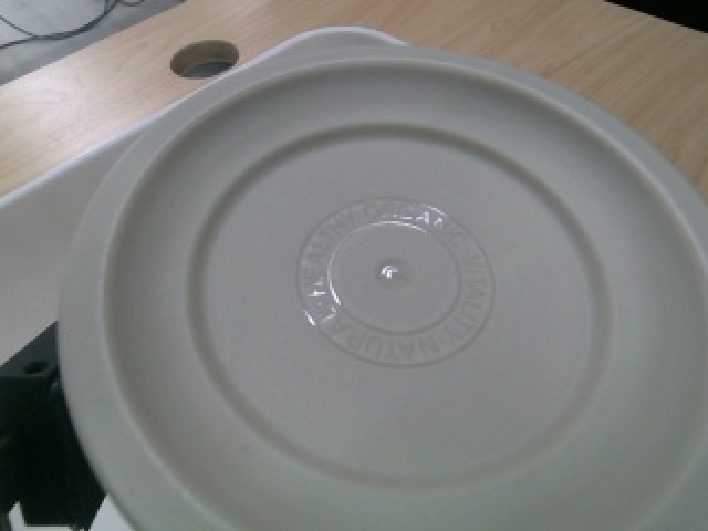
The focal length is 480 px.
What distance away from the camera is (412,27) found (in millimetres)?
358

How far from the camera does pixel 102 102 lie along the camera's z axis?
314mm

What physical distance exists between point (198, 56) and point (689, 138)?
0.327m

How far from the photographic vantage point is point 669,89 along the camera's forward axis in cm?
30.4

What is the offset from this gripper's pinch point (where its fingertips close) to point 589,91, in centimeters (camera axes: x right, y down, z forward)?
(14.3, -11.6, 19.2)

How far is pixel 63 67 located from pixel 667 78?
41.2cm

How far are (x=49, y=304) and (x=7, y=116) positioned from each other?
0.756 feet

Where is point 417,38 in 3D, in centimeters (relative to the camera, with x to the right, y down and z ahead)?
(4.5, -16.3, 34.8)

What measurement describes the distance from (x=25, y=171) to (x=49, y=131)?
1.43 inches

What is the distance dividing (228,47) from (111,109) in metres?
0.101

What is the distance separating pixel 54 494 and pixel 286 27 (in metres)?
0.369

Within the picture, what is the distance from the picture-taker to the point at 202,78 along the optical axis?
0.344m

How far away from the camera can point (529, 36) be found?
345 millimetres

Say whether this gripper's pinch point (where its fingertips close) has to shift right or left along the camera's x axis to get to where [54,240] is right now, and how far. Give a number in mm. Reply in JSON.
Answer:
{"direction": "left", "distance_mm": 96}

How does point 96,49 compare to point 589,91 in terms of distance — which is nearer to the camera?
point 589,91

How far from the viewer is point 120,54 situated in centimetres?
34.9

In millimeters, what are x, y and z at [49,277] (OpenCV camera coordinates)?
(-97, 4, 148)

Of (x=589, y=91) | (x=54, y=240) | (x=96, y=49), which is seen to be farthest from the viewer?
(x=96, y=49)

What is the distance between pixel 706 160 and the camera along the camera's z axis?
0.267 m

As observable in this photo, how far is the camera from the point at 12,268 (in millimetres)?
138

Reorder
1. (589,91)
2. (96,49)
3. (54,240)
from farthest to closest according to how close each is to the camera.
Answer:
(96,49) > (589,91) > (54,240)

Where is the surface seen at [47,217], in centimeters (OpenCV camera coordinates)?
(-9.2, -1.4, 13.8)

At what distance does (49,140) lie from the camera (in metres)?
0.292

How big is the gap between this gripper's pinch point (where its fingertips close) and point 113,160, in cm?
9.3

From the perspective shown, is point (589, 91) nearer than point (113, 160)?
No
